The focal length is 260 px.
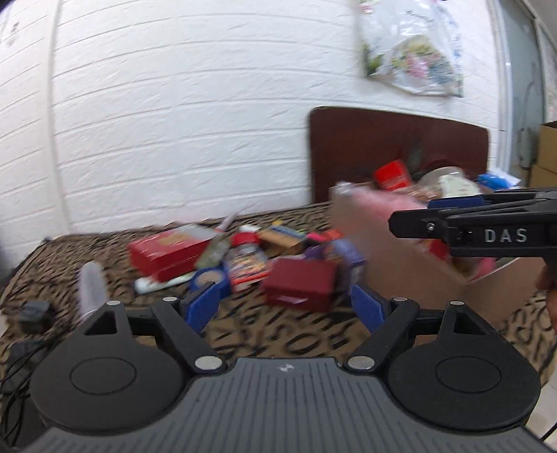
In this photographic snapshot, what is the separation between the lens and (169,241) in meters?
0.32

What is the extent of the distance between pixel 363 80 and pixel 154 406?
2.210 ft

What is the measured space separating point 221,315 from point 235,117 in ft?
1.28

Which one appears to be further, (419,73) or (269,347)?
(419,73)

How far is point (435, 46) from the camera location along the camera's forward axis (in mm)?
482

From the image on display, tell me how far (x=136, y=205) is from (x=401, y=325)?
0.53m

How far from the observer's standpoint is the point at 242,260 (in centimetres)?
32.7

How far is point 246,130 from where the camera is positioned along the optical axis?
1.638ft

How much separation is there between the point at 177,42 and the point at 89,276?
17.64 inches

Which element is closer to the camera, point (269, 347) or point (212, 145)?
point (269, 347)

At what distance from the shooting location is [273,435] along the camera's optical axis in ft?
0.12

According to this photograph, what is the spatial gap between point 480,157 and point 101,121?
114.6 cm

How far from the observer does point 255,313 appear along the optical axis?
255mm

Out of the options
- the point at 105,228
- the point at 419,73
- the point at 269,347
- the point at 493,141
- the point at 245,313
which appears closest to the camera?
the point at 269,347

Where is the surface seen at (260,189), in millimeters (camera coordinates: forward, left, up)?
(551, 50, 87)

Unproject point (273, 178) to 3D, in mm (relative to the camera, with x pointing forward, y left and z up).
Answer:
(553, 23, 111)

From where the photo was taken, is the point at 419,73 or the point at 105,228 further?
the point at 419,73

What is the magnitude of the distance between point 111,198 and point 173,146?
171mm

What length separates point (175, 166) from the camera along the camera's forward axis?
0.47 m

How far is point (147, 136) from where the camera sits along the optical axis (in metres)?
0.43

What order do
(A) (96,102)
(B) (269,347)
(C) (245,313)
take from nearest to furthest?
1. (B) (269,347)
2. (C) (245,313)
3. (A) (96,102)

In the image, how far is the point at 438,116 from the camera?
642 mm

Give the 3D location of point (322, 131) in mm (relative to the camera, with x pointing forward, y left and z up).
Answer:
(539, -85, 215)
